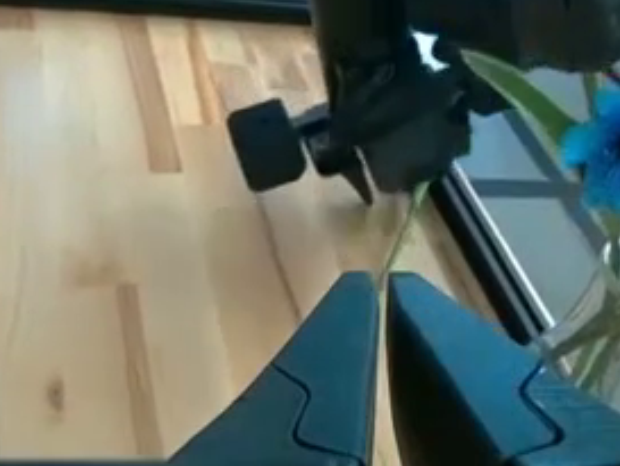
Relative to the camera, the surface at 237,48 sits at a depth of 633mm.
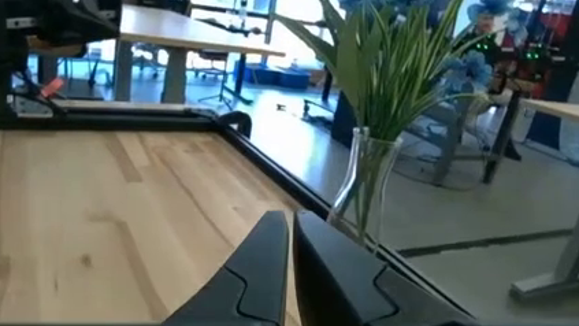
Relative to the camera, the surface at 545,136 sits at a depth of 4823mm.
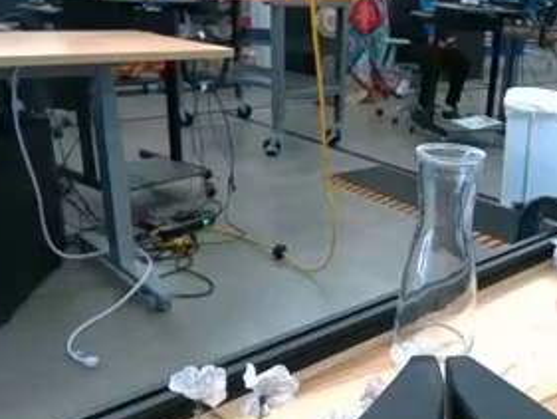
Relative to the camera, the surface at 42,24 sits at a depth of 3031mm.
